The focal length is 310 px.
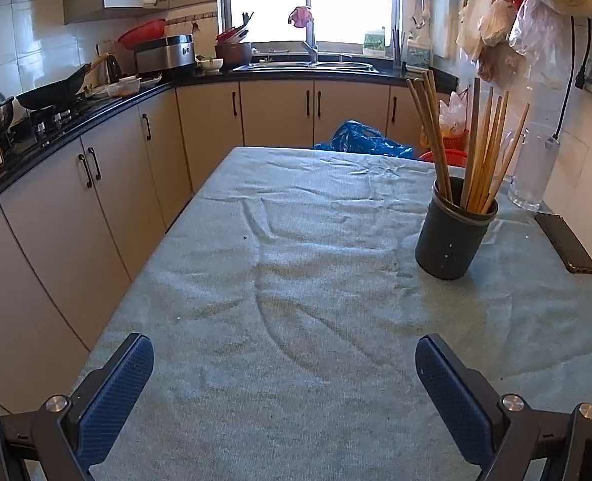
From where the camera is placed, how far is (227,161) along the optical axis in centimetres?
59.8

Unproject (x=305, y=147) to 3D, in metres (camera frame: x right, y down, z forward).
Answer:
(0.050, -0.476, 1.550)

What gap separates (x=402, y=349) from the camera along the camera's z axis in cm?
27.1

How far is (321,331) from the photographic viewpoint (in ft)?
0.945

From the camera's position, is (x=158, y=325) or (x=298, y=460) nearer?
(x=298, y=460)

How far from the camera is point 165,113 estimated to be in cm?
135.6

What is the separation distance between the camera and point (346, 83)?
4.370 feet

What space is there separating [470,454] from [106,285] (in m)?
1.272

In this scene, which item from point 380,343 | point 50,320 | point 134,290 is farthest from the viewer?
point 50,320

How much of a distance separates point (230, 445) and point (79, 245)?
0.986 meters

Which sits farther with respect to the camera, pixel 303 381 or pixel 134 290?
pixel 134 290

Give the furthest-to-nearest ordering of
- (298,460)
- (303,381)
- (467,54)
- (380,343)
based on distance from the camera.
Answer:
1. (467,54)
2. (380,343)
3. (303,381)
4. (298,460)

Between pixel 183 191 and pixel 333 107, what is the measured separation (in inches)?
37.48

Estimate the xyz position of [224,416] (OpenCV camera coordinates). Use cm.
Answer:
(-5.6, 14.1, 21.5)

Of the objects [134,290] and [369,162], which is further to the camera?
[369,162]

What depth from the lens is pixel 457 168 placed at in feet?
1.981

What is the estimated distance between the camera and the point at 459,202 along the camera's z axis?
13.49 inches

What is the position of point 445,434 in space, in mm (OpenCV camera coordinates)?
(125, 159, 198)

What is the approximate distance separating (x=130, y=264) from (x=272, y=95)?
1.034m

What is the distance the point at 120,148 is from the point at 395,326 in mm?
1194

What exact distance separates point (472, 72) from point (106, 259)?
1713 mm

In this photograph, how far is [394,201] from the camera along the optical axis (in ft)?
1.591

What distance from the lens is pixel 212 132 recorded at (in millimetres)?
1550
